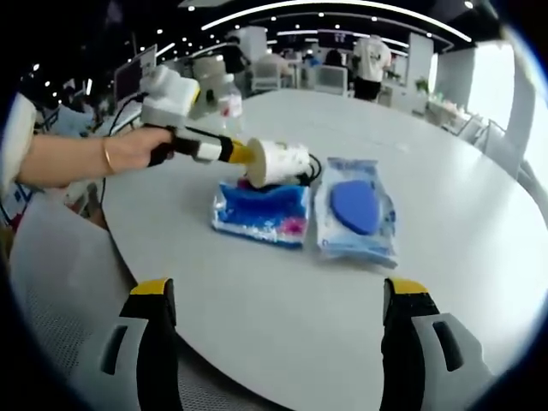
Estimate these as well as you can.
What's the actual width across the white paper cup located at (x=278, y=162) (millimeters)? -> About 57 millimeters.
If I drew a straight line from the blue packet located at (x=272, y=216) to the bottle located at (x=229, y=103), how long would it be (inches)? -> About 12.8 inches.
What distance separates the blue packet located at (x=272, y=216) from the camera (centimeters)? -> About 24.6 centimeters.
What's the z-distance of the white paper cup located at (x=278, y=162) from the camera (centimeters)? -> About 24.0 centimeters.
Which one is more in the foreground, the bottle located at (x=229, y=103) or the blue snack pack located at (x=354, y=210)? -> The blue snack pack.
